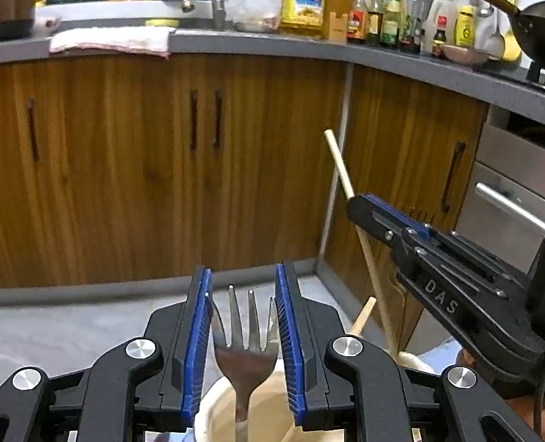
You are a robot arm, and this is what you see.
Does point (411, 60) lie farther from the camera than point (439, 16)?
nope
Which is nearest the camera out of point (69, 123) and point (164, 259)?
point (69, 123)
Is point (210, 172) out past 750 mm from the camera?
yep
